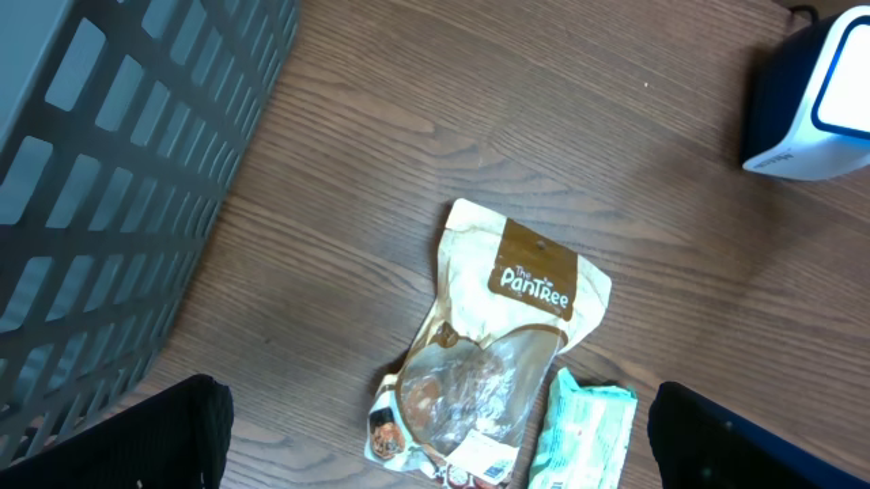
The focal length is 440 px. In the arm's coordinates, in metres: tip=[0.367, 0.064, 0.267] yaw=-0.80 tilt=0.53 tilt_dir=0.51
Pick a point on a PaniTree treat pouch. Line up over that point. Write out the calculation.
PaniTree treat pouch: pixel (524, 292)
Where the gripper would land: (386, 303)
Offset right in the image ≈ 0.100 m
Offset up in the image ≈ 0.011 m
Image right, in the arm's axes = (cos(yaw), sin(yaw)) = (cos(-0.80), sin(-0.80)) = (0.697, -0.717)
Image up, in the arm's axes = (-sin(yaw), cos(yaw)) = (0.717, 0.697)
Move = offset right * image right + offset up * image up = 0.100 * (0.697, -0.717) + 0.011 * (0.717, 0.697) = (0.078, -0.064) m
Target = tip + move = (0.367, 0.064) + (0.078, -0.064) = (0.445, 0.000) m
Distance to move = sqrt(0.078^2 + (-0.064)^2) = 0.101 m
Lined up already (within 0.02 m)? 0.101 >= 0.02, so no
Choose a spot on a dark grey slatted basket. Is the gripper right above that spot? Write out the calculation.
Dark grey slatted basket: pixel (137, 82)
Where the gripper would land: (386, 303)
Offset right in the image ≈ -0.102 m
Offset up in the image ≈ 0.098 m
Image right, in the arm's axes = (cos(yaw), sin(yaw)) = (cos(-0.80), sin(-0.80)) = (0.697, -0.717)
Image up, in the arm's axes = (-sin(yaw), cos(yaw)) = (0.717, 0.697)
Move = offset right * image right + offset up * image up = -0.102 * (0.697, -0.717) + 0.098 * (0.717, 0.697) = (-0.001, 0.141) m
Target = tip + move = (0.367, 0.064) + (-0.001, 0.141) = (0.366, 0.205) m
Distance to move = sqrt((-0.001)^2 + 0.141^2) = 0.141 m
Lined up (within 0.02 m)? 0.141 >= 0.02, so no
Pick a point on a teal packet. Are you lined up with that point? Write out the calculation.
Teal packet: pixel (585, 439)
Where the gripper would land: (386, 303)
Offset right in the image ≈ 0.161 m
Offset up in the image ≈ -0.109 m
Image right, in the arm's axes = (cos(yaw), sin(yaw)) = (cos(-0.80), sin(-0.80)) = (0.697, -0.717)
Image up, in the arm's axes = (-sin(yaw), cos(yaw)) = (0.717, 0.697)
Move = offset right * image right + offset up * image up = 0.161 * (0.697, -0.717) + (-0.109) * (0.717, 0.697) = (0.034, -0.191) m
Target = tip + move = (0.367, 0.064) + (0.034, -0.191) = (0.401, -0.127) m
Distance to move = sqrt(0.034^2 + (-0.191)^2) = 0.194 m
Lined up (within 0.02 m)? 0.194 >= 0.02, so no
